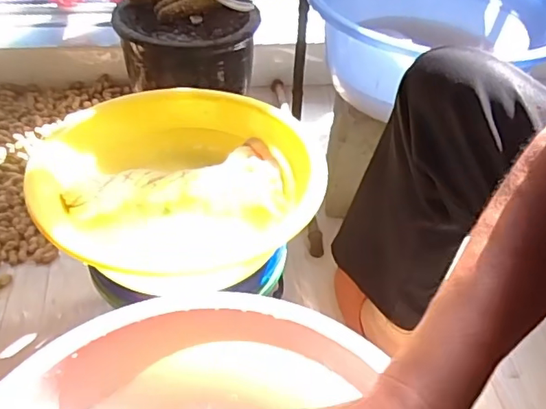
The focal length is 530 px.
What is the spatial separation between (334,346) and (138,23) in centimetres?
73.7

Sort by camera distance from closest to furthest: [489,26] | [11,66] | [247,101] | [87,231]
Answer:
1. [87,231]
2. [247,101]
3. [489,26]
4. [11,66]

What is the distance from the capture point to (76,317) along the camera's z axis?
0.88 metres

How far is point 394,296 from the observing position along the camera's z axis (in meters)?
0.68

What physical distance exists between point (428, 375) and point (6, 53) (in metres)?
1.34

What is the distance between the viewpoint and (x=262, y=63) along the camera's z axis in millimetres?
1474

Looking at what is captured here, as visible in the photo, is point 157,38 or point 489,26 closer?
point 157,38

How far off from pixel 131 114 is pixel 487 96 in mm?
494

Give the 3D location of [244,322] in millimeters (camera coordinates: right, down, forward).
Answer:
(-24, 102, 459)

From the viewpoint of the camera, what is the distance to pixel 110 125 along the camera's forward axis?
2.511 ft

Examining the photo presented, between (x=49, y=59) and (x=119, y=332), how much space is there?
45.12 inches

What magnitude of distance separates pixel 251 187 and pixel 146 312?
0.30 metres

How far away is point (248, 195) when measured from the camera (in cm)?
70.7

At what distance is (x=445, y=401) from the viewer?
0.27 metres

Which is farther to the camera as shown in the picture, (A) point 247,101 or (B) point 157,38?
(B) point 157,38

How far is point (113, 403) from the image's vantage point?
1.502 feet

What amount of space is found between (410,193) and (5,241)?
734 millimetres

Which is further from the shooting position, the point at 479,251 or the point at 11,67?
the point at 11,67

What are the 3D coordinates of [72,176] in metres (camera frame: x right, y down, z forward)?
(-0.246, -0.035, 0.652)

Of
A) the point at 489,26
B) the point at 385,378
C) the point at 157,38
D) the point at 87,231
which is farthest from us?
the point at 489,26

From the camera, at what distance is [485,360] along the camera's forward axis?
0.28 metres

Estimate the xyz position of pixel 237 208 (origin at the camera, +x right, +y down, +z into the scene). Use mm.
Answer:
(-46, 6, 697)

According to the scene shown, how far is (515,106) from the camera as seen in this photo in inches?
18.78
